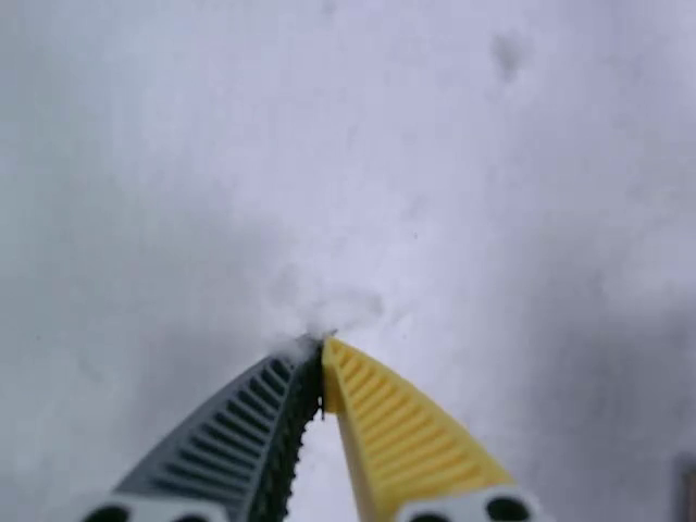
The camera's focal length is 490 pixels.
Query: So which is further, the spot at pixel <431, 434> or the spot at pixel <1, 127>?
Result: The spot at pixel <1, 127>
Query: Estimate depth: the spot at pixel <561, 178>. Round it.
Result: Approx. 18cm
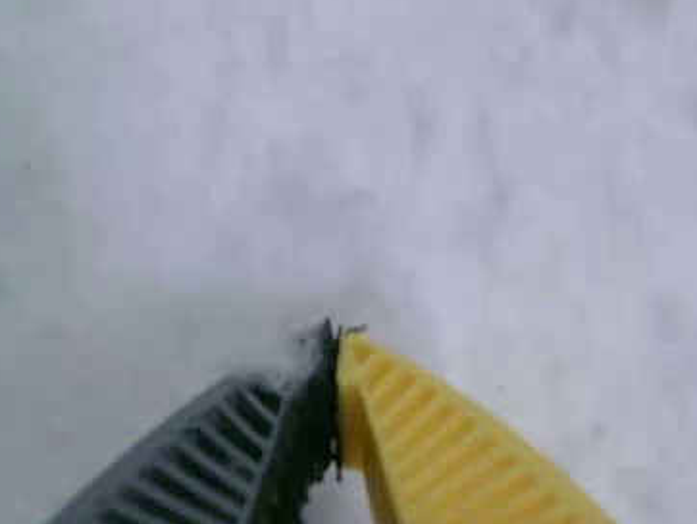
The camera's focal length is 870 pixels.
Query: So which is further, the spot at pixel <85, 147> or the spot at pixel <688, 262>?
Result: The spot at pixel <85, 147>
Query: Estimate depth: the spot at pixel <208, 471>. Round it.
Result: Approx. 10cm
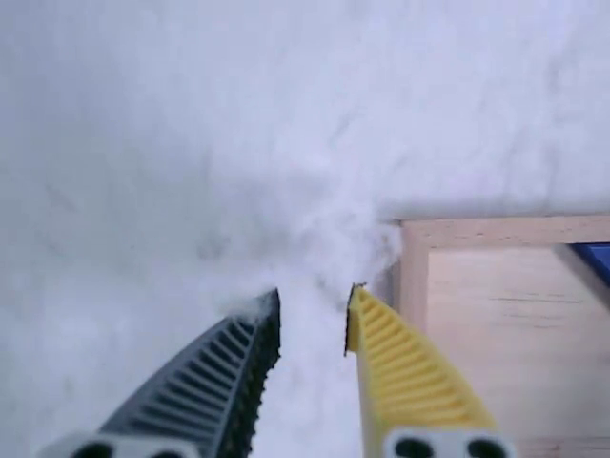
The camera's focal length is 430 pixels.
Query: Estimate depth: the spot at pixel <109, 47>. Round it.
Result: Approx. 14cm
